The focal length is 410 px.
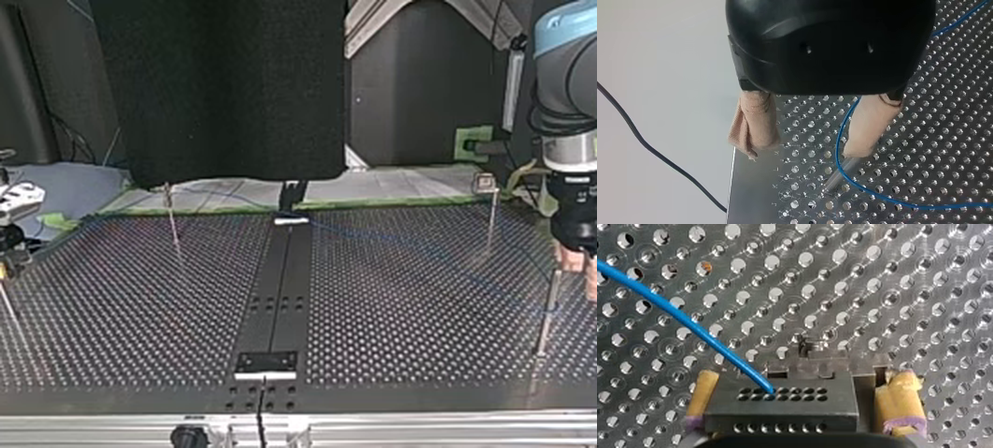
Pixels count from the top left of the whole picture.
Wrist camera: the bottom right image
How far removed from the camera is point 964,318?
10.28 inches

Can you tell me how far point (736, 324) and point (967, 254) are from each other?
0.147m

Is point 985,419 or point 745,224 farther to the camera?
point 985,419

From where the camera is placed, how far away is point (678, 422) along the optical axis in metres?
0.283

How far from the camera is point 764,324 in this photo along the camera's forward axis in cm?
25.6

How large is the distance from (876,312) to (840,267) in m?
0.039

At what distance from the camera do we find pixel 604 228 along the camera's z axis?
229mm

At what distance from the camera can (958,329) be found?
26.4 centimetres

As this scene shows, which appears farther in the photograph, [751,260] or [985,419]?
[985,419]

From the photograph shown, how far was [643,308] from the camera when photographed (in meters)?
0.249

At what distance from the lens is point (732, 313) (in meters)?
0.254

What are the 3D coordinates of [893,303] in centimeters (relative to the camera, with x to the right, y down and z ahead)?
(6.2, -2.1, 25.5)

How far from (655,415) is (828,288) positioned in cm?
14.6

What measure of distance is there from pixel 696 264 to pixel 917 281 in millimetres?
134

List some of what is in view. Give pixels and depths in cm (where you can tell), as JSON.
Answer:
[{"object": "small fitting", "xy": [810, 347], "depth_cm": 26.3}, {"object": "black connector", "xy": [784, 405]}]

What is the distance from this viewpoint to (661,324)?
253mm

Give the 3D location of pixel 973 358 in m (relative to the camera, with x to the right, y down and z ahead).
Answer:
(0.120, 0.015, 0.274)
